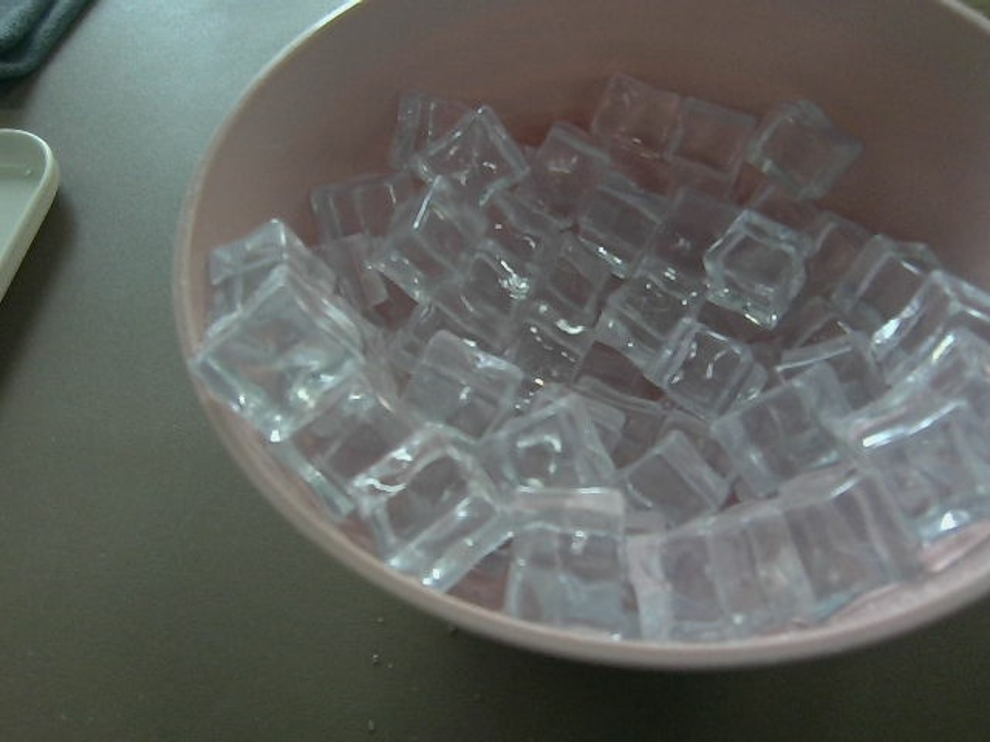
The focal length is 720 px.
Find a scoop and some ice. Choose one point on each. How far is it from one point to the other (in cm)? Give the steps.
Scoop: at (28, 169), depth ≈ 30.9 cm
Ice: at (798, 147), depth ≈ 21.1 cm
Gap across the image ≈ 29.2 cm
Depth gap = 30.9 - 21.1 = 9.8 cm
Straight-line distance = sqrt(gap across the image^2 + depth gap^2) = sqrt(29.2^2 + 9.8^2) = 30.8 cm
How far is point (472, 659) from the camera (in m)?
0.199
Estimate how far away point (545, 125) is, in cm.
23.3
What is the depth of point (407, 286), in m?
0.195
